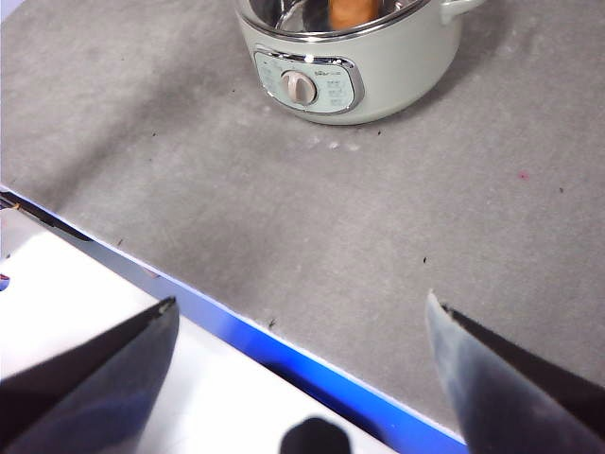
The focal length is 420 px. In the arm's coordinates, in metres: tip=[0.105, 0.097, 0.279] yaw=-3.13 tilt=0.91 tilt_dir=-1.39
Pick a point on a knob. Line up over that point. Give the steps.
Knob: pixel (301, 90)
Spot straight below the gripper: (371, 410)
Offset right in the picture ~ -0.047 m
Offset up in the picture ~ 0.289 m
Picture right, in the arm's axes = (cos(yaw), sin(yaw)) = (cos(-3.13), sin(-3.13)) = (-1.000, -0.012)
Picture up, in the arm's axes = (-sin(yaw), cos(yaw)) = (0.012, -1.000)
Move = offset right * picture right + offset up * picture up = -0.047 * (-1.000, -0.012) + 0.289 * (0.012, -1.000) = (0.050, -0.288) m
Goal = tip + move = (0.105, 0.097) + (0.050, -0.288) = (0.155, -0.191) m
Distance to move = sqrt(0.050**2 + (-0.288)**2) = 0.292 m
Lined up to begin with (within 0.02 m)? 0.292 >= 0.02, so no
